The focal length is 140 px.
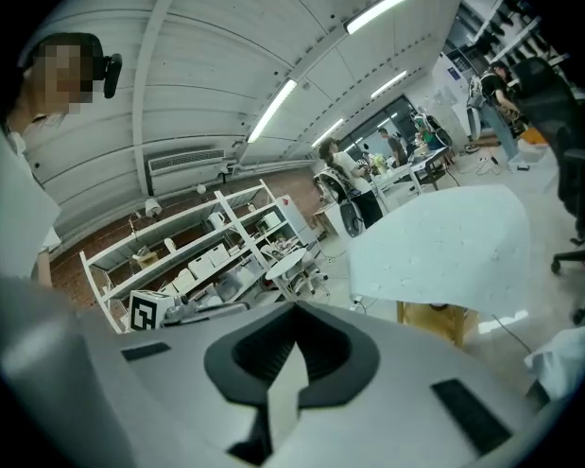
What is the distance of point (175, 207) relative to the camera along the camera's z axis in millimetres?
2074

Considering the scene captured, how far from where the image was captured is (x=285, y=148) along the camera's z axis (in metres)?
3.97

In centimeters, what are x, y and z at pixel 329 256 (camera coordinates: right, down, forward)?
(69.6, 43.1, 262.2)

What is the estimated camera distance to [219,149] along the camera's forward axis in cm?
207.1

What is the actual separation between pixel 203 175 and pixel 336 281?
112.32 inches

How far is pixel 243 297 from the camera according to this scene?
2.18 meters

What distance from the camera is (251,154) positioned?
127.12 inches

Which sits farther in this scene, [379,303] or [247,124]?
[247,124]

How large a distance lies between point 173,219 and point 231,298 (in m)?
1.23

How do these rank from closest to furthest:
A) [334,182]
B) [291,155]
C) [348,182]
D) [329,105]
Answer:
[348,182]
[334,182]
[329,105]
[291,155]

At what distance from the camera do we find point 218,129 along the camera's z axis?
185.5 centimetres

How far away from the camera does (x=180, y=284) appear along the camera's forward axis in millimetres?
1330

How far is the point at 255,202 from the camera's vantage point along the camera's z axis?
3.28 m

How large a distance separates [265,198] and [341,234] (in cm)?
206.8

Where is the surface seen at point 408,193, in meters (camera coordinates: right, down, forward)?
(2.507, -0.867, 2.492)

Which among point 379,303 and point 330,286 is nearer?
point 379,303

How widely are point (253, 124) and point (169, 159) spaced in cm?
157.7

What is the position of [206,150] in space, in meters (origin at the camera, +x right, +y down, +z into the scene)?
(-1.387, -1.331, 1.885)

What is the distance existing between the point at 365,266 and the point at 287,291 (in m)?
1.80

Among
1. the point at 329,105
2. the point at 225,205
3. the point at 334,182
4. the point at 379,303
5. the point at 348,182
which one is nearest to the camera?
the point at 379,303

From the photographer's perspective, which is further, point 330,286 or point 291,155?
point 291,155

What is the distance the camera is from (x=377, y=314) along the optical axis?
923 millimetres

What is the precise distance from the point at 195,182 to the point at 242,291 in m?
2.16
